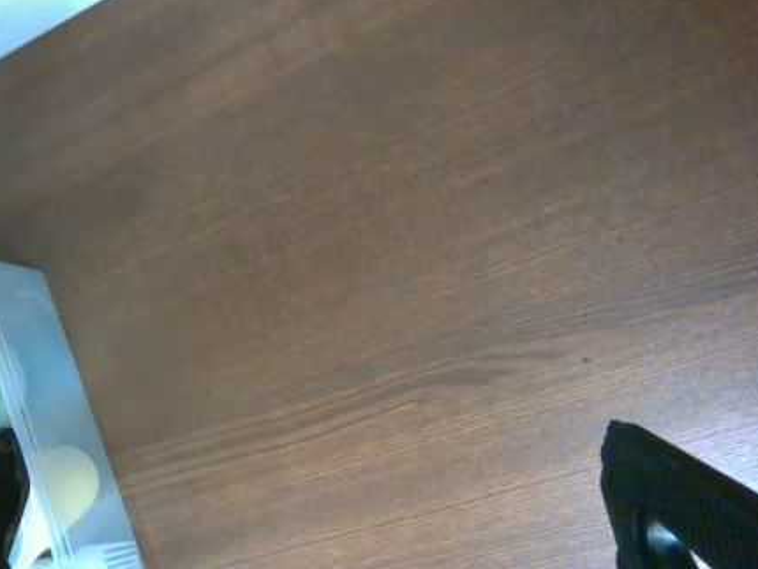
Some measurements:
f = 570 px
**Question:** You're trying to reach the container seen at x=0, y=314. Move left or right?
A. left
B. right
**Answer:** A

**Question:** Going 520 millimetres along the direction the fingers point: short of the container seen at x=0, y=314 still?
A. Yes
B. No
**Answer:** B

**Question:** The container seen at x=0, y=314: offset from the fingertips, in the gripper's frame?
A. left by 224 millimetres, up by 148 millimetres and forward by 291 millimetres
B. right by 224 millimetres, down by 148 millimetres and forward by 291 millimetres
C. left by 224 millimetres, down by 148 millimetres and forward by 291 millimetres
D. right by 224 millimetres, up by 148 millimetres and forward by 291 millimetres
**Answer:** C

